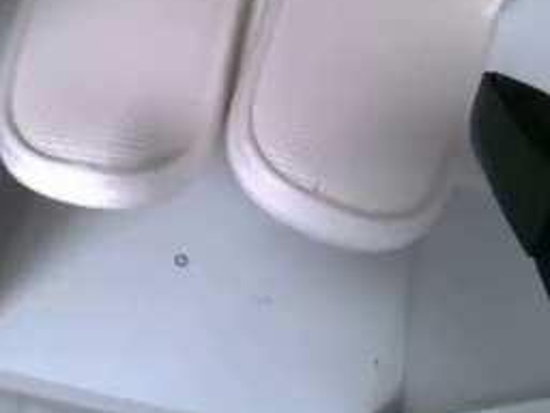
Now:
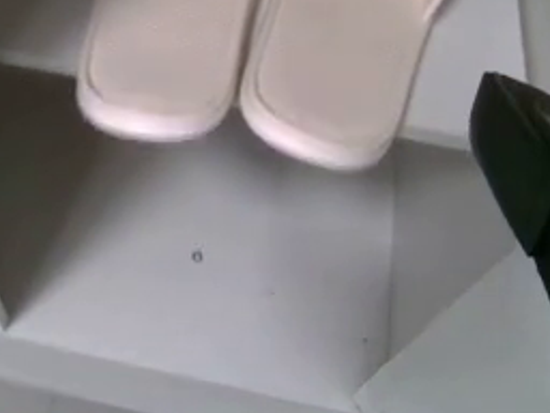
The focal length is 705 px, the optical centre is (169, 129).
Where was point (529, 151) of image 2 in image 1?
on the gripper
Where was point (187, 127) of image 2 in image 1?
[151, 189]
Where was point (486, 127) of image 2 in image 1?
on the gripper
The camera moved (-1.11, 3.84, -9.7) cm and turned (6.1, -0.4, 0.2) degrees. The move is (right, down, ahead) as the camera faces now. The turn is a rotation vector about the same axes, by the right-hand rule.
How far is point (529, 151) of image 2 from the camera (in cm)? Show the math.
Same point in image 1: it moves with the camera, so can't triangulate
Depth ≈ 10.6 cm
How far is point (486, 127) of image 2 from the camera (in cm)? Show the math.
Same point in image 1: it moves with the camera, so can't triangulate
Depth ≈ 12.1 cm
